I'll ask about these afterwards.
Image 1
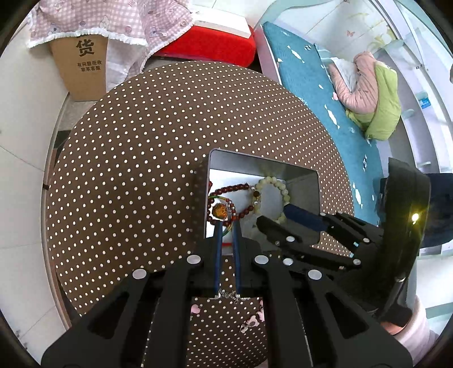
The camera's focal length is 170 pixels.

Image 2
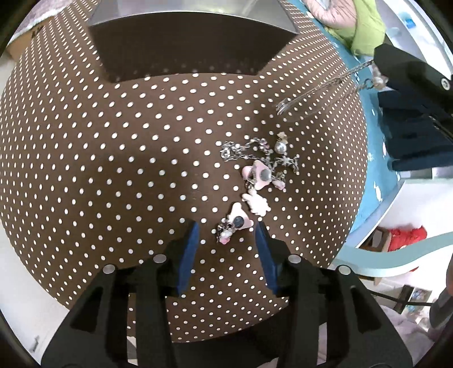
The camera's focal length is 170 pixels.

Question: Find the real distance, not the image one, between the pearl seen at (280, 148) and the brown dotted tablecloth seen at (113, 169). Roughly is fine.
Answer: Roughly 0.14 m

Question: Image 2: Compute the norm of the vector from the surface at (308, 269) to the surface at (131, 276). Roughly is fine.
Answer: Roughly 0.09 m

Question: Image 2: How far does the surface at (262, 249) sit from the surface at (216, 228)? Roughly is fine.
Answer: Roughly 0.05 m

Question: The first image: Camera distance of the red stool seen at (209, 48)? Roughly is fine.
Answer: Roughly 0.89 m

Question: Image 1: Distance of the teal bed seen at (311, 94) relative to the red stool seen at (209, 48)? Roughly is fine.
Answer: Roughly 0.71 m

